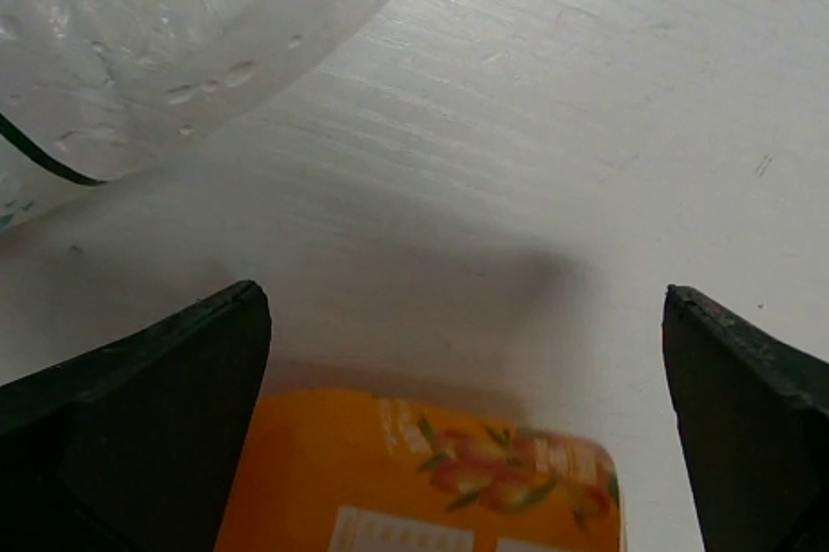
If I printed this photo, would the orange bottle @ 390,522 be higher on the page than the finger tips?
No.
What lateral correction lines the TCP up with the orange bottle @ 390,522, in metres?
It's 0.011 m left.
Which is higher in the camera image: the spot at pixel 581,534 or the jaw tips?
In the camera image, the jaw tips appear higher than the spot at pixel 581,534.
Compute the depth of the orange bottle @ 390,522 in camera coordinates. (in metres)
It's 0.121 m away.
